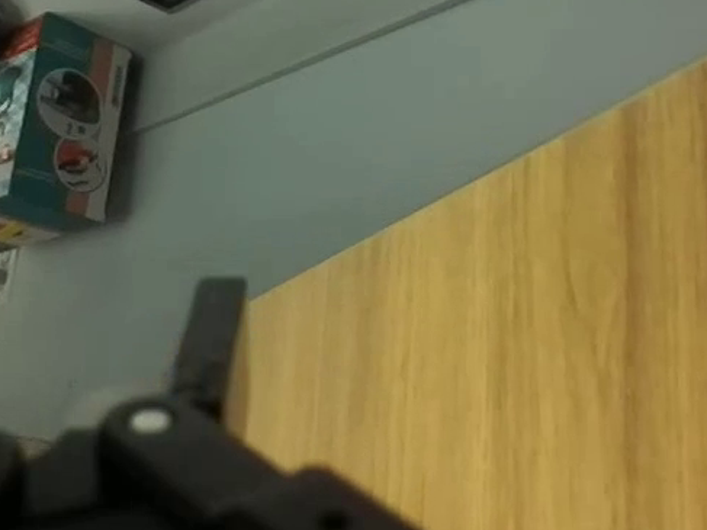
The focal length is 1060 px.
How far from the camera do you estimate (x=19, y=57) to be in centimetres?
127.2

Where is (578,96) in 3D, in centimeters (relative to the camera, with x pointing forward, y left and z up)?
(88.1, -18.6, 14.0)

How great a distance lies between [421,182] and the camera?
3.254ft

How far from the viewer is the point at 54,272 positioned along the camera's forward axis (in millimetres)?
1437

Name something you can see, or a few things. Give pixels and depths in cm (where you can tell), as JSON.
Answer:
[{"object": "boxed appliance", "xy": [22, 138], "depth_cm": 122.9}, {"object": "wooden door", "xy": [552, 295]}]

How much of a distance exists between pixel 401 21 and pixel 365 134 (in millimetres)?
119

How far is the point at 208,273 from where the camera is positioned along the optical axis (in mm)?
1199

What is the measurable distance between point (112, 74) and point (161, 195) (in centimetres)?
17.4

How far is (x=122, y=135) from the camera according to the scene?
4.495ft

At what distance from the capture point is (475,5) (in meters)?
0.981

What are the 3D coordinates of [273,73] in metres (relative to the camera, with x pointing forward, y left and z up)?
(1.182, 0.090, 0.216)

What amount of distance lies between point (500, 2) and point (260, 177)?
0.344 meters

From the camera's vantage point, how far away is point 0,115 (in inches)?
49.88

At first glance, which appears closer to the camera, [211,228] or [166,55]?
[211,228]

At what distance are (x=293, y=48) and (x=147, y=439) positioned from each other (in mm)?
1083

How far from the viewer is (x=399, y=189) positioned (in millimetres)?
1009
